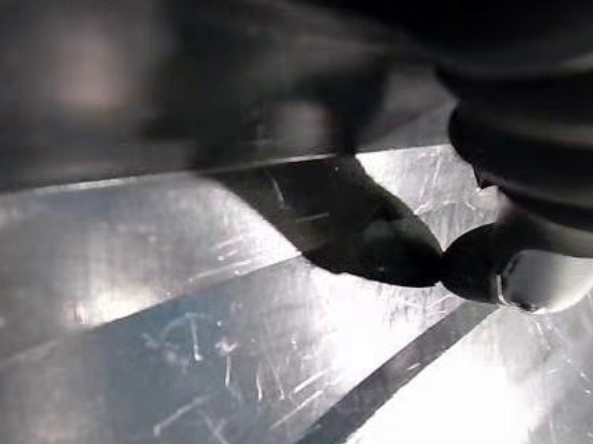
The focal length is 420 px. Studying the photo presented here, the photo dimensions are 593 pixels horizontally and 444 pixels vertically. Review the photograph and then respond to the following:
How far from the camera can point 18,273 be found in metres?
0.095

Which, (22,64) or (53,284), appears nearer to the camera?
(22,64)

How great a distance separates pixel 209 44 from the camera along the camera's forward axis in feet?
0.263

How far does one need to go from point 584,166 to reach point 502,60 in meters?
0.031

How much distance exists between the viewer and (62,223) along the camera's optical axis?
0.103 metres

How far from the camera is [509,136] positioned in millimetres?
105

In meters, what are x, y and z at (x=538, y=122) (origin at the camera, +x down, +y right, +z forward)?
(-0.022, 0.054, 0.097)

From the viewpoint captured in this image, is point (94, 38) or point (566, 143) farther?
point (566, 143)

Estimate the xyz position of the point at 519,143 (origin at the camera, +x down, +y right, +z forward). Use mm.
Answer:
(-19, 54, 104)

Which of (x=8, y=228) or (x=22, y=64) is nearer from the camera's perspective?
(x=22, y=64)

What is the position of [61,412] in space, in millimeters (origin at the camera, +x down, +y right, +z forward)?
(45, -55, 94)

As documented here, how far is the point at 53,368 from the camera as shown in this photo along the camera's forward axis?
95mm

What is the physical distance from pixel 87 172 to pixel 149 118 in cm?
2.4

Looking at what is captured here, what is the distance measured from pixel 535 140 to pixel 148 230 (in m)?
0.097

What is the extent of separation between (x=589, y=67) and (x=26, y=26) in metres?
0.095

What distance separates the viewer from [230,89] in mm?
97

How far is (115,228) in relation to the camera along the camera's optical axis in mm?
108

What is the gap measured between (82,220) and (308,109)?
6.4 cm

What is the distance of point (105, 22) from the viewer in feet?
0.221

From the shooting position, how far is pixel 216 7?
0.265 feet
